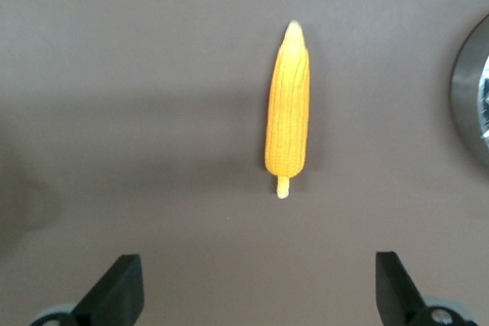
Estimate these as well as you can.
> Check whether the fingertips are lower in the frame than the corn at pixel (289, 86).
yes
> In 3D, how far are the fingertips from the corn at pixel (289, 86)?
roughly 29.0 cm
